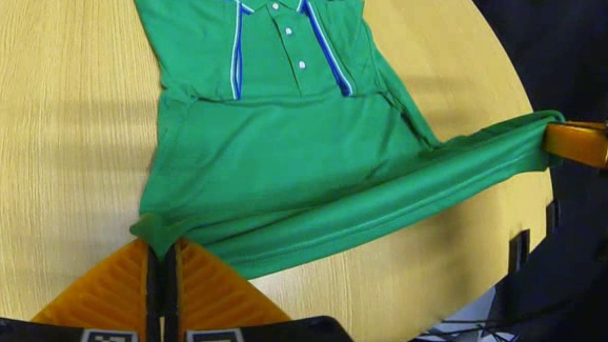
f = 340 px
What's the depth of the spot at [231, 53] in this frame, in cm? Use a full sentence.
The distance between the lens and the spot at [231, 53] is 34.6cm.
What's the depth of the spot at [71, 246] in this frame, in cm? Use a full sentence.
The distance between the lens and the spot at [71, 246] is 25.1cm.
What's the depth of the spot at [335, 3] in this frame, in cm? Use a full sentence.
The distance between the lens and the spot at [335, 3] is 41.8cm.
